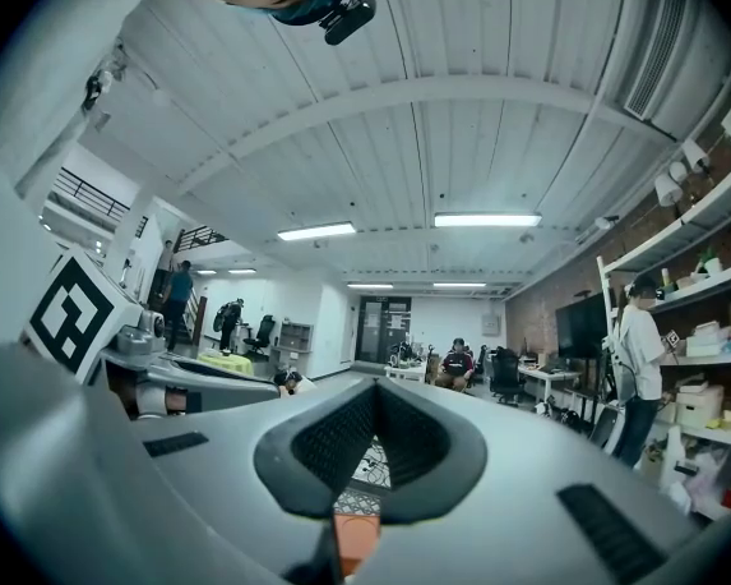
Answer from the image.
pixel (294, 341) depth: 434.0 cm.
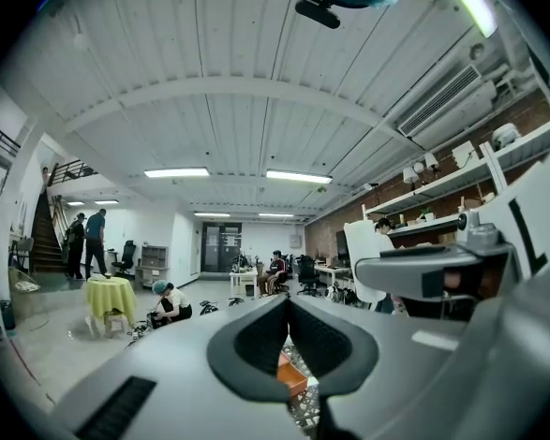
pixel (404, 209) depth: 189.0 cm.
